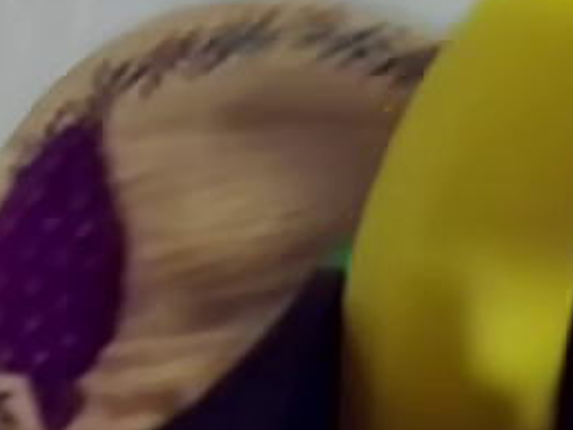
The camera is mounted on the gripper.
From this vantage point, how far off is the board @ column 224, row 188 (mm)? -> About 383 mm from the camera.
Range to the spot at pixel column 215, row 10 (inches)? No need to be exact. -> The depth is 15 in.
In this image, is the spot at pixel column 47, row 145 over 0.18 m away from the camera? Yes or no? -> yes
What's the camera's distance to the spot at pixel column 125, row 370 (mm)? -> Depth: 386 mm.
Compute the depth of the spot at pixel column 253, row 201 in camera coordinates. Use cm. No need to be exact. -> It's roughly 38 cm from the lens.
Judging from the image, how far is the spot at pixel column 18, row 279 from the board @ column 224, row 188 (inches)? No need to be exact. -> That's roughly 4 in.
